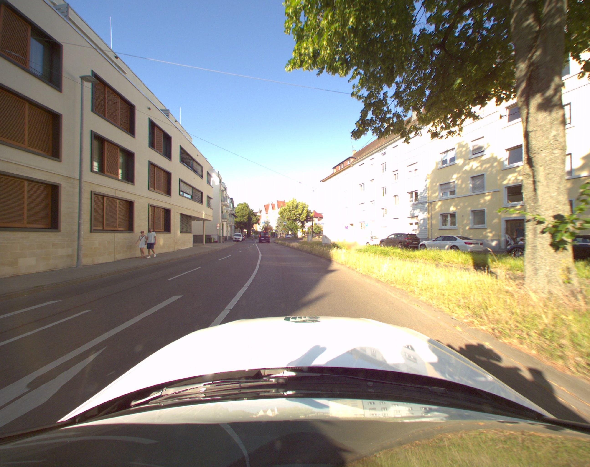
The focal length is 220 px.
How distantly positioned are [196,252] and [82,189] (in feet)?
31.1

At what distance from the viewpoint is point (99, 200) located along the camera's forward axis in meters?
11.7

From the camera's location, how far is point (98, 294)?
6.08 metres

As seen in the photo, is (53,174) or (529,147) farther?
(53,174)

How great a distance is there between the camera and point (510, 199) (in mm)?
18136

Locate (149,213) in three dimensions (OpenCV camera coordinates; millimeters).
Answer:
(-10860, -1361, 16054)

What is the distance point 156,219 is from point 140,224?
210cm

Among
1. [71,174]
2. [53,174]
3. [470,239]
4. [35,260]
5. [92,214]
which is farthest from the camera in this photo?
[470,239]

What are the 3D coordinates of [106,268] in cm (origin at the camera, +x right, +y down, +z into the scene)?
(-888, 165, 1020)

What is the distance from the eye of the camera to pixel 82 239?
1022 centimetres

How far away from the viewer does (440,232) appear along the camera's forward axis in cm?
2216

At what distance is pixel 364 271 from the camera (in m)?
7.76

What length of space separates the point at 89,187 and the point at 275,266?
10065mm

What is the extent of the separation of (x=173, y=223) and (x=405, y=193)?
25.0 m

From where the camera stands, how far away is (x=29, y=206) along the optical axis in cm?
862

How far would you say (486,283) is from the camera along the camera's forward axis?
4.75 meters

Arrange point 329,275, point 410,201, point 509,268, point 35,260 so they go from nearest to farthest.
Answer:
1. point 509,268
2. point 329,275
3. point 35,260
4. point 410,201

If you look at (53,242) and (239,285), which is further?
(53,242)

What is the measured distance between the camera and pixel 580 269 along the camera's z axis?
7.11 meters

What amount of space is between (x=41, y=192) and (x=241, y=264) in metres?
8.62

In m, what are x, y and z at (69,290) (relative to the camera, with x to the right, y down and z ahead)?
(-7.01, 1.76, 6.74)

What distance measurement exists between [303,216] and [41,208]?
56.6 m

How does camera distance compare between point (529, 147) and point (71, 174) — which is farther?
point (71, 174)
